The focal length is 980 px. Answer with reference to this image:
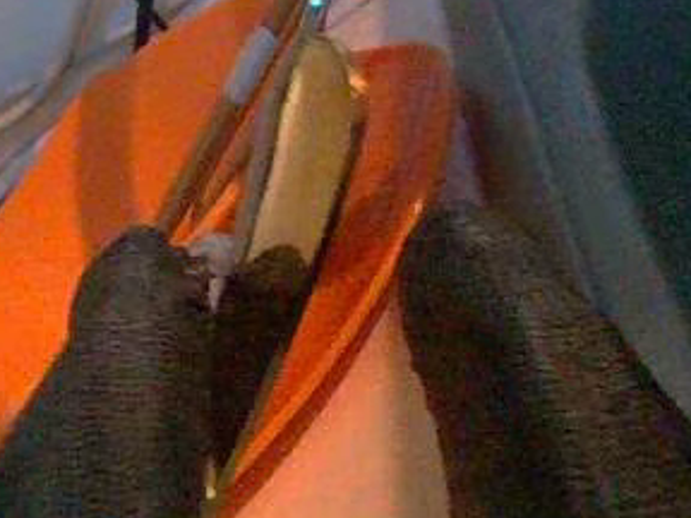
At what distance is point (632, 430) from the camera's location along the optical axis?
0.069 meters

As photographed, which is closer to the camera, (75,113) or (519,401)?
(519,401)

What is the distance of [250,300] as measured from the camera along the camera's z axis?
0.104 meters

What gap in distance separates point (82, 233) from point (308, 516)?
0.169 metres

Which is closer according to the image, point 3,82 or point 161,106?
point 161,106

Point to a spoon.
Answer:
[293, 142]

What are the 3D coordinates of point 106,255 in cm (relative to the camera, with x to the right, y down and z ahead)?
(-2.3, 0.0, 9.2)

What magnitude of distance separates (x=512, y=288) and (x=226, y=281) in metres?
0.035

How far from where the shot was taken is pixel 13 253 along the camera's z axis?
13.45 inches

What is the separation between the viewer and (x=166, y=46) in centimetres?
33.5

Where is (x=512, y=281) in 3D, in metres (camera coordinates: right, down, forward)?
(0.014, 0.002, 0.083)

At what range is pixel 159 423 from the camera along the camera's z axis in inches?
2.72

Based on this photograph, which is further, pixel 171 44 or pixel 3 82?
pixel 3 82

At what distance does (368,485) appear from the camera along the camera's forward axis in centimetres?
20.6

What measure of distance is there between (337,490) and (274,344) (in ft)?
0.366

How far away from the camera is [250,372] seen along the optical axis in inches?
4.21

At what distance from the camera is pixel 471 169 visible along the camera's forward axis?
262mm

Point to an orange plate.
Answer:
(392, 224)
